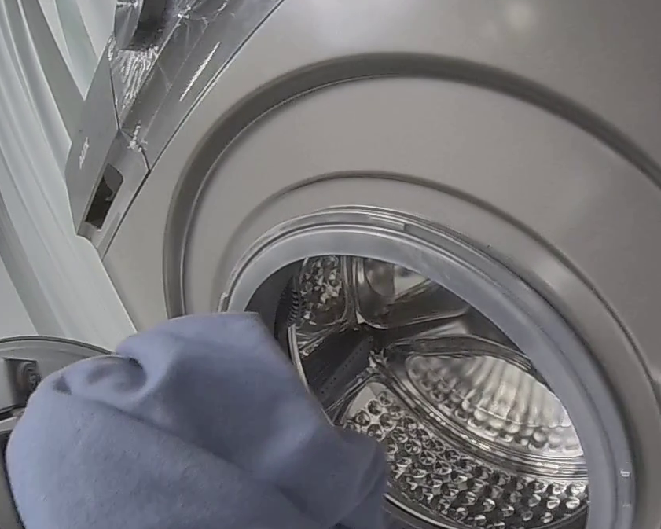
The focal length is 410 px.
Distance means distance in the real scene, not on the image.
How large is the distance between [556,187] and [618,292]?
45 mm

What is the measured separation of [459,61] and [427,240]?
0.243ft

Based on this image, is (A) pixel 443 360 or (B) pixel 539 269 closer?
(B) pixel 539 269

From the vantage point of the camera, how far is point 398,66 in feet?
0.541

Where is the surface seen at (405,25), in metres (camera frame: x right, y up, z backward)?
(0.027, 0.094, -0.155)

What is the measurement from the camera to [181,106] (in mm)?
254

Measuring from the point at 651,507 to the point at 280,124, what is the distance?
26.3 centimetres

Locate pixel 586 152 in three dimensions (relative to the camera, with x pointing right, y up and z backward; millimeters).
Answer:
(85, 43, -129)

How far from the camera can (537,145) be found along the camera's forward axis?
14.0 cm

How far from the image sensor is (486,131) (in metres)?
0.152

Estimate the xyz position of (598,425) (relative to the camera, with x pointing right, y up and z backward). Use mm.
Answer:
(115, -62, -142)

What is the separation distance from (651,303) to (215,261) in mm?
273

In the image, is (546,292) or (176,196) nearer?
(546,292)

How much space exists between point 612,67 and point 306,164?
0.476 ft

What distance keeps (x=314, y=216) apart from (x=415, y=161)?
64 mm

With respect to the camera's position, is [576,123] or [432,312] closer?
[576,123]

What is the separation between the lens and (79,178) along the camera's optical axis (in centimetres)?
39.8

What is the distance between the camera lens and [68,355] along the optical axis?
345 millimetres

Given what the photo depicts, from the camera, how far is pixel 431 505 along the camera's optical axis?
0.391 m

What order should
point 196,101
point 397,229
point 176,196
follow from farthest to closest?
point 176,196
point 196,101
point 397,229

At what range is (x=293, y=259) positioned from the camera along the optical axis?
0.239 metres

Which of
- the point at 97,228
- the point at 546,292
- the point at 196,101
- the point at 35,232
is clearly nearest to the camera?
the point at 546,292

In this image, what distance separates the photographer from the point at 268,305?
32.1cm
